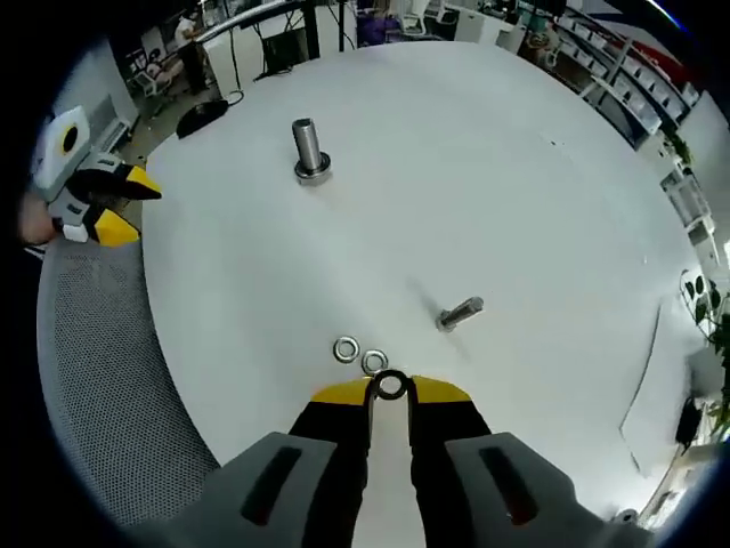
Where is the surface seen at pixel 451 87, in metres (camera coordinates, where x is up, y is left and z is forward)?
(0.330, -0.126, 0.319)

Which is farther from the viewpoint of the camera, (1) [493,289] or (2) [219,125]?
(2) [219,125]

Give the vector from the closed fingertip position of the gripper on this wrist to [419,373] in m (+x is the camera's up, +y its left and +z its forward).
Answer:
(-0.018, -0.017, 0.038)

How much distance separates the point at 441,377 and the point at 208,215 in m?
0.28

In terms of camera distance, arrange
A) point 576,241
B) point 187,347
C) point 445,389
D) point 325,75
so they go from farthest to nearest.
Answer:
point 325,75
point 576,241
point 187,347
point 445,389

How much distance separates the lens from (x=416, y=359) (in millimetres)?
170

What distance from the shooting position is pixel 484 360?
0.17m

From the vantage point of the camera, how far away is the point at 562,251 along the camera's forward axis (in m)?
0.21

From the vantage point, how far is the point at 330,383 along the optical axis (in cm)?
16.2

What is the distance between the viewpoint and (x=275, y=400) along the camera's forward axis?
154 millimetres

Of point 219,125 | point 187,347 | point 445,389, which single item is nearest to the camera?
point 445,389

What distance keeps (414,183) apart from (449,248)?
77mm

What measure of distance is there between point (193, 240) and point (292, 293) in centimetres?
14.2

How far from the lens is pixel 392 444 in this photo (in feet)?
0.48

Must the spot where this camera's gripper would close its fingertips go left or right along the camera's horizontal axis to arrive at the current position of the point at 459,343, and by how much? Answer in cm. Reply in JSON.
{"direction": "right", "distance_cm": 5.0}

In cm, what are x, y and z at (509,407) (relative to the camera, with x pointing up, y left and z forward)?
(-10.9, -10.6, 15.5)

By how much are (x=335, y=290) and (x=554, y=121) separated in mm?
520

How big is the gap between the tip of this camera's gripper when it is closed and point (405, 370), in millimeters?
42

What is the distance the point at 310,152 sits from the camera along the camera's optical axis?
0.19 metres

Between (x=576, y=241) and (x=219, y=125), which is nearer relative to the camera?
(x=576, y=241)

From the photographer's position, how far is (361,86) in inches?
12.06

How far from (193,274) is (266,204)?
10.4cm

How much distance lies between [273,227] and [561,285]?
0.29 m

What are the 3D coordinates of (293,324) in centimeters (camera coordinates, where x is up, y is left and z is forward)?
(-4.0, 6.7, 17.6)

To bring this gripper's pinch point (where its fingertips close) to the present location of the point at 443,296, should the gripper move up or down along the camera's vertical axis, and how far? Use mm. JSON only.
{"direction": "up", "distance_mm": 37}

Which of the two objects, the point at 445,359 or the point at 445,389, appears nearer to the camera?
the point at 445,389

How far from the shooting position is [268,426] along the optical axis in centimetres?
14.6
